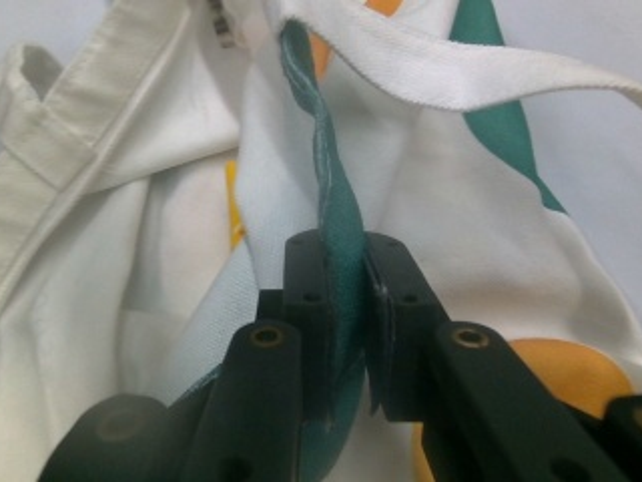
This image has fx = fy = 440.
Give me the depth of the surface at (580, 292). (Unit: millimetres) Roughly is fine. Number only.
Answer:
176
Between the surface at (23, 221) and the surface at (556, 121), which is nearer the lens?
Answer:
surface at (23, 221)
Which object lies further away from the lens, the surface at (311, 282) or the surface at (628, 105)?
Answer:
surface at (628, 105)
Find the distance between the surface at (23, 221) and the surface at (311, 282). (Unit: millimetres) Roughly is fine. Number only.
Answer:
160
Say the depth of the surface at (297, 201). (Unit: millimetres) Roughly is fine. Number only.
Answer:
127
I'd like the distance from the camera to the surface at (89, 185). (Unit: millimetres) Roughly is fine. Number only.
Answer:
185
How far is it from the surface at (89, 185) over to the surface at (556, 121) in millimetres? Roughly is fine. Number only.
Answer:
229
